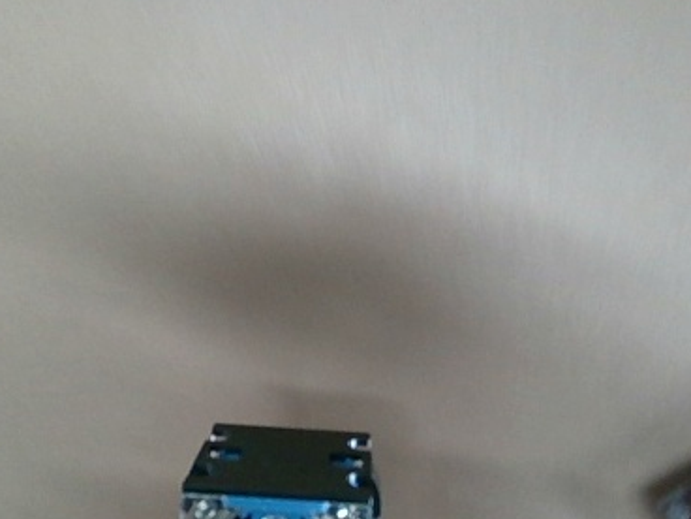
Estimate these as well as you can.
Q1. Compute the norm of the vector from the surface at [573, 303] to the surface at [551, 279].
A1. ~0.4 inches

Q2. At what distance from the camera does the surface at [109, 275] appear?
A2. ~8.0 inches

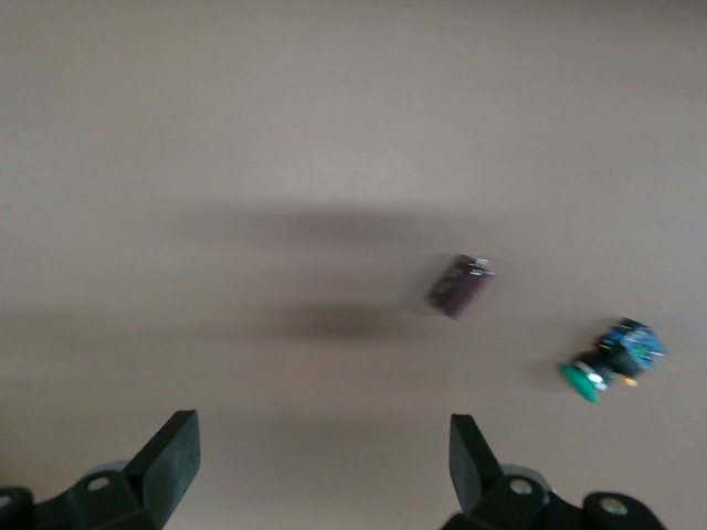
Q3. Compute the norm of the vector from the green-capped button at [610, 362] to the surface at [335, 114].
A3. ~12.7 inches

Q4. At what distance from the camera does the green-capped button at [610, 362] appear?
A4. ~14.8 inches

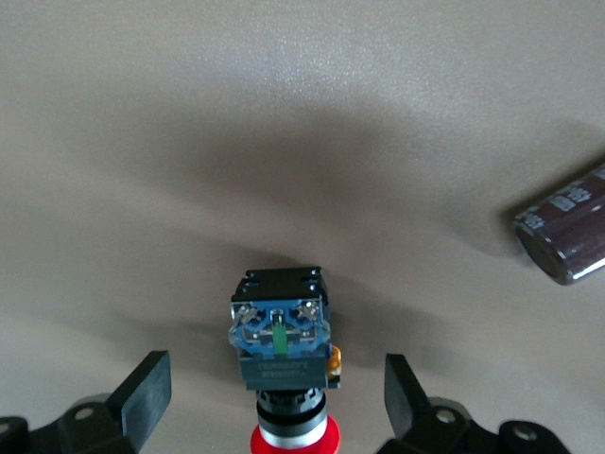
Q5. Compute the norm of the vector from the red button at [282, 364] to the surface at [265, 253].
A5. ~1.7 inches

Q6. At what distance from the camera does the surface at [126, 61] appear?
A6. ~5.2 inches

